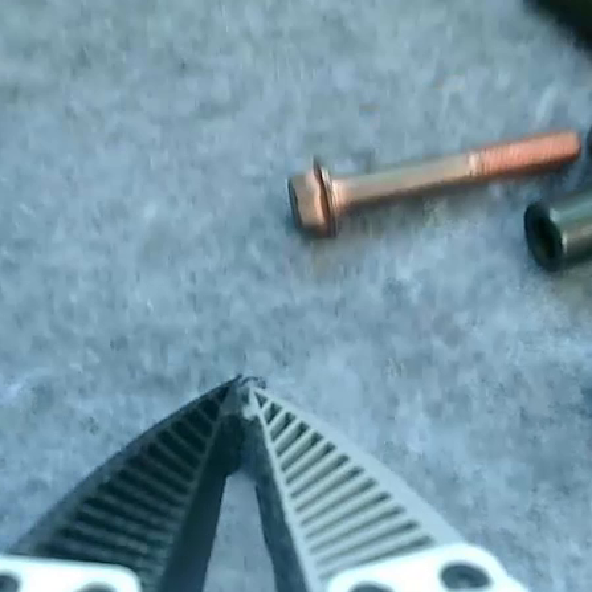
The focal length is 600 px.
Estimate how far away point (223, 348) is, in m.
0.15
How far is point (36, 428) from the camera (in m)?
0.15
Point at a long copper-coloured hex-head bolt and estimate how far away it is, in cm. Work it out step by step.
Position in the image: (319, 196)
Edge pixels: (292, 203), (552, 170)
Size in pixels = √((552 − 292)² + (203 − 170)²) = 262 px
True size ≈ 6.9 cm
Distance from the camera = focal length × true size / size in pixels = 600 × 6.9 / 262 = 15.8 cm
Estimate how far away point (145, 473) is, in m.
0.10
